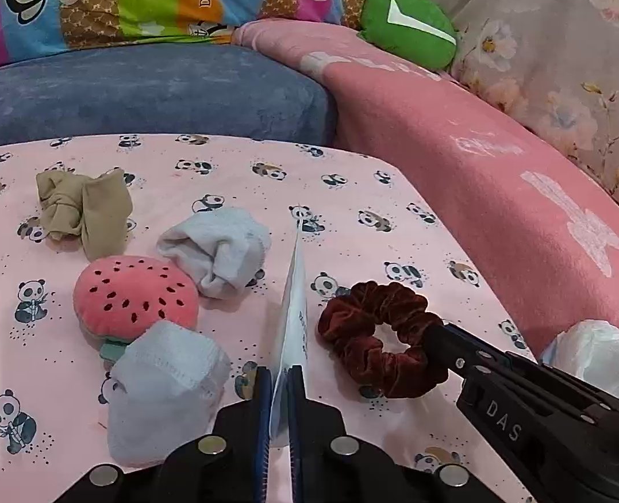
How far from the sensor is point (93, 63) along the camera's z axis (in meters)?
0.563

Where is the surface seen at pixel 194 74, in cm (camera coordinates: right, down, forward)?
(-21.3, -34.9, 60.1)

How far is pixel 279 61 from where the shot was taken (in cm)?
79.1

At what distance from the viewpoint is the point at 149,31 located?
0.699m

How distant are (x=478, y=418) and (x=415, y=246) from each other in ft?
0.761

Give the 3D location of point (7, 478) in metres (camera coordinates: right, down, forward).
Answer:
(-0.151, 0.111, 0.100)

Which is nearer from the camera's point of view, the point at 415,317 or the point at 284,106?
the point at 415,317

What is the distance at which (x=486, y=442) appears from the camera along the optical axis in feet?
0.638

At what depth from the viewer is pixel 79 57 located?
1.892ft

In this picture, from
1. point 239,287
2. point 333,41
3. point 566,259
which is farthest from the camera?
point 333,41

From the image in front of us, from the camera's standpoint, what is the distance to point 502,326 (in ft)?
0.933

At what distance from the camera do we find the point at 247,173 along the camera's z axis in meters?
0.344

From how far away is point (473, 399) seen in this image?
0.394ft

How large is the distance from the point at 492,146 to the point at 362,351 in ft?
1.759

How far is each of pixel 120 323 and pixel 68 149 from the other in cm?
26.8

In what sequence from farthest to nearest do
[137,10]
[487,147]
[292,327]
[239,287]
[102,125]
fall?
[137,10], [487,147], [102,125], [239,287], [292,327]

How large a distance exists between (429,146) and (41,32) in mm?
837

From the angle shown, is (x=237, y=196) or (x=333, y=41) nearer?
(x=237, y=196)

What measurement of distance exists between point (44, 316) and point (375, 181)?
1.186 feet

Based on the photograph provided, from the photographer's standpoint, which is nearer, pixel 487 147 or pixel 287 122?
pixel 487 147

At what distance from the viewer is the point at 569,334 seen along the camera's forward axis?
0.302 meters

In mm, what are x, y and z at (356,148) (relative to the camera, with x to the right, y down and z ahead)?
(95, -207, 687)

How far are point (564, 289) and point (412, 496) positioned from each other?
46.2 cm
